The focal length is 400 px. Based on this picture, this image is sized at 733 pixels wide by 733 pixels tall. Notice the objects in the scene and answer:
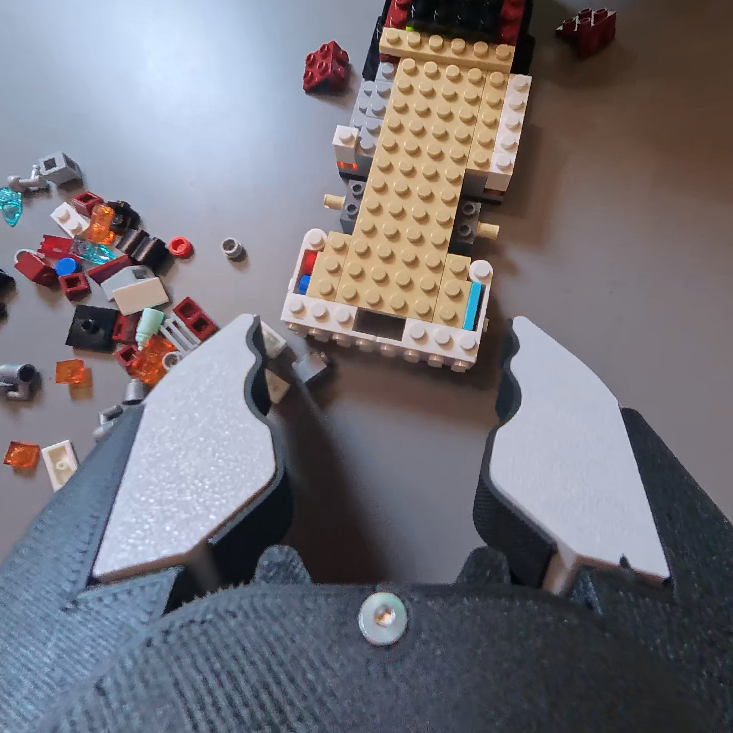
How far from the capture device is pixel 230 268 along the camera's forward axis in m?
0.158

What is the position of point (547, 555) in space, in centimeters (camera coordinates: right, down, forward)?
(2.9, 3.0, 6.4)

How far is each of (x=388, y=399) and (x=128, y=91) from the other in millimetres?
176

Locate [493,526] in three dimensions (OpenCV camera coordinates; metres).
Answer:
(0.023, 0.029, 0.074)

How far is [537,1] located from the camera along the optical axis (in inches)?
6.34

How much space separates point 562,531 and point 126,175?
0.198 meters

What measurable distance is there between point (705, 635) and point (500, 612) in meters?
0.028

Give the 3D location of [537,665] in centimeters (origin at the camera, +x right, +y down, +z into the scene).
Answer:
(2.0, 3.4, 4.7)

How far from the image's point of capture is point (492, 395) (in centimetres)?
14.0

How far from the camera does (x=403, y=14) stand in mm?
140

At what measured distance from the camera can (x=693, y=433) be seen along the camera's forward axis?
5.17 inches

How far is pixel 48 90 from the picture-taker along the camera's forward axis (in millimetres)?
178

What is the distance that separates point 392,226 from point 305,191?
5.0 cm

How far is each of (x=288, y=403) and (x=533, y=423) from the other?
3.54 inches

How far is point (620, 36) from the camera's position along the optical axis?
6.08 inches

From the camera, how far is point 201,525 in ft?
0.220

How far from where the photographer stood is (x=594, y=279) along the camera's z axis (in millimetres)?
142
